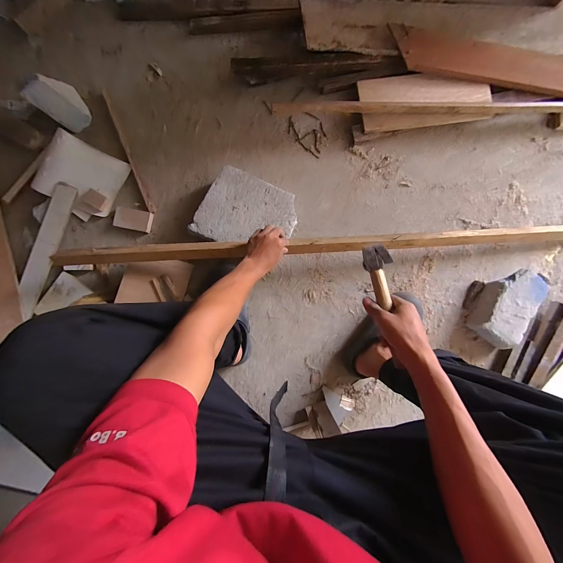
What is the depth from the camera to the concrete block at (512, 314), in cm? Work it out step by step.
Edges: (532, 270), (490, 344)
Actual size parallel to the image plane ≈ 24.2 cm
Size in the image = √((532 - 490)² + (344 - 270)²) = 85 px
Focal length ≈ 260 px
Distance from the camera = focal length × actual size / size in the image = 260 × 24.2 / 85 = 74.0 cm
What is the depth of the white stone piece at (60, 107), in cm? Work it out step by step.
Edges: (29, 79), (90, 123)
Actual size parallel to the image plane ≈ 19.9 cm
Size in the image = √((90 - 29)² + (123 - 79)²) = 75 px
Distance from the camera = focal length × actual size / size in the image = 260 × 19.9 / 75 = 69.0 cm
